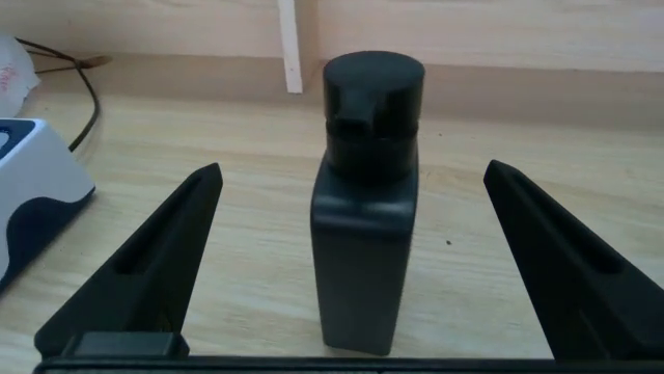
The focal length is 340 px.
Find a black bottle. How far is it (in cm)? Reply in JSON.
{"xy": [365, 188], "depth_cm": 11.1}
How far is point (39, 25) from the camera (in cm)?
54.7
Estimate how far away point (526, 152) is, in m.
0.295
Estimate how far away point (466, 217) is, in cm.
24.5
